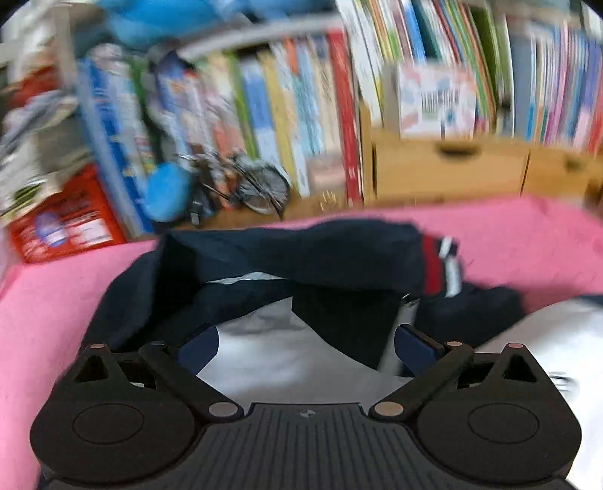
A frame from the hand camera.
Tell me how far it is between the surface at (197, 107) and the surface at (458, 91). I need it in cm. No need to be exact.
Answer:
32 cm
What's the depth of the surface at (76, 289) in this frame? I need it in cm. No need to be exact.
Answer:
About 32 cm from the camera.
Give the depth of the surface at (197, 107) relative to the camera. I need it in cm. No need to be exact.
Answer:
30 cm.
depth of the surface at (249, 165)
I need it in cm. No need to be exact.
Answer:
I'd estimate 35 cm.
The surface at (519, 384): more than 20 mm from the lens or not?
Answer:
Yes
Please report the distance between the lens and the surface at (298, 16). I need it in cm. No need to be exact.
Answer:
Around 24 cm.
